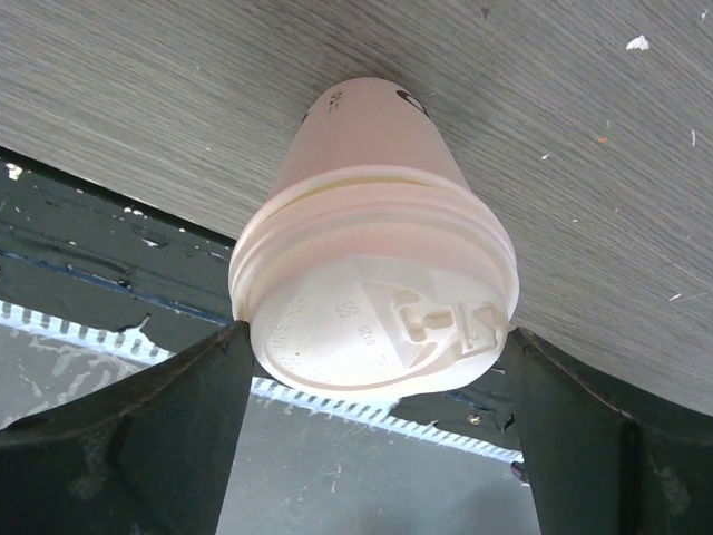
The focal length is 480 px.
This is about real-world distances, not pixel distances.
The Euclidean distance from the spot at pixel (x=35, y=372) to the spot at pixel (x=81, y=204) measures 16.2 cm.
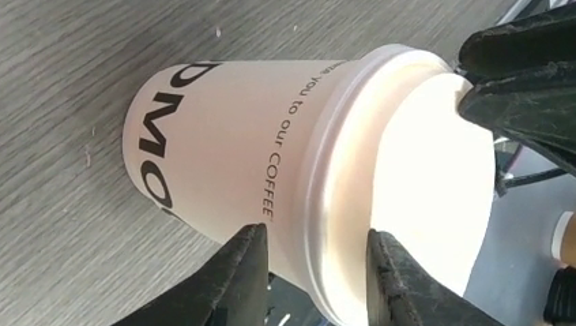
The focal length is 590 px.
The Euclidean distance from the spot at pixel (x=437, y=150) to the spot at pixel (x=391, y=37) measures 20.0 cm.
